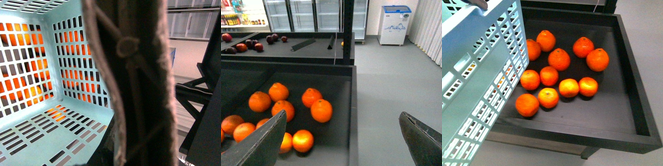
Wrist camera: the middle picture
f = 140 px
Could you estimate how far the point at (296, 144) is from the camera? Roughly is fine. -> Around 45 cm.
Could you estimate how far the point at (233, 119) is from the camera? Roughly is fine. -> Around 54 cm.
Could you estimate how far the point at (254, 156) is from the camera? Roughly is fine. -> Around 7 cm.
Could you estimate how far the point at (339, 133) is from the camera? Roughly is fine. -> Around 54 cm.
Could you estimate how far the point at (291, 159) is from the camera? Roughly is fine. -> Around 45 cm.
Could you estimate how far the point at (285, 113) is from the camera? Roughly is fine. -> Around 10 cm.
